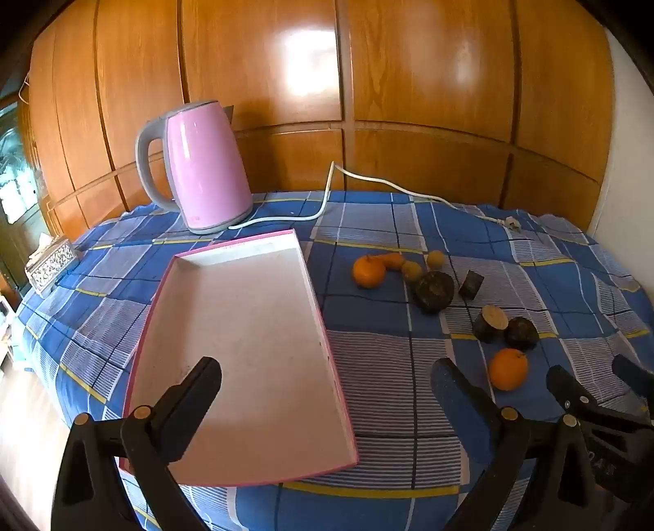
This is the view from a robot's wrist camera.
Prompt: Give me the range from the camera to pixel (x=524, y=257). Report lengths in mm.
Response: 324

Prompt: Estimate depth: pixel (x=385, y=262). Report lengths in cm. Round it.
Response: 31

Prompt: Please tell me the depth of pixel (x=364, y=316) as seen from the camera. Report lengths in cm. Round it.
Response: 26

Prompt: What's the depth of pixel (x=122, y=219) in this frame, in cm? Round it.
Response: 60

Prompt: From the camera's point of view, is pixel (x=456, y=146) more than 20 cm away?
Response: yes

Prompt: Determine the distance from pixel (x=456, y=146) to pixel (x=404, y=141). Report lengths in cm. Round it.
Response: 12

